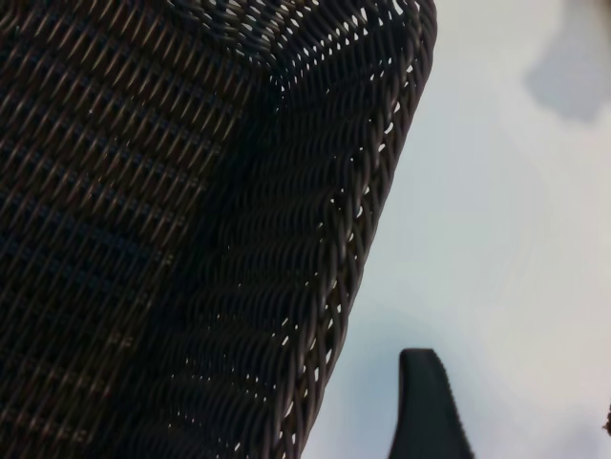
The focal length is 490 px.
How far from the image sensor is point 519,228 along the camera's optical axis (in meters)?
0.34

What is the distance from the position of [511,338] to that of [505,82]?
0.17m

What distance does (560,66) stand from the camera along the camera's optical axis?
0.36 metres

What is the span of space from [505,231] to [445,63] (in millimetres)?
118

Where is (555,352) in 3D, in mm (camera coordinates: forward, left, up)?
(342, -168, -93)

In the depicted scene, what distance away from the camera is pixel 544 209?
34.9 centimetres

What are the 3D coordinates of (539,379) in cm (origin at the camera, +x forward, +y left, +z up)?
(33.5, -15.4, -10.9)

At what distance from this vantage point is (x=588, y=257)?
0.36 meters

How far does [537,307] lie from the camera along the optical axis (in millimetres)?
339

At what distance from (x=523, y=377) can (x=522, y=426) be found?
31 millimetres

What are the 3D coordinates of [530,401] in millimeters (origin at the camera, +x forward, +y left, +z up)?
(331, -146, -123)

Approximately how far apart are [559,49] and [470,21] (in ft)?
0.26

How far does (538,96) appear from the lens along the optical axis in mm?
350

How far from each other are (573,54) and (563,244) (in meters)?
0.14

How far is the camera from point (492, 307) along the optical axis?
325mm

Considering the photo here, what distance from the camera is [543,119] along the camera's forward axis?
0.35 metres

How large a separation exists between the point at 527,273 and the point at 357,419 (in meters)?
0.15

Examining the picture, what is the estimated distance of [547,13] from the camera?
34.7 cm
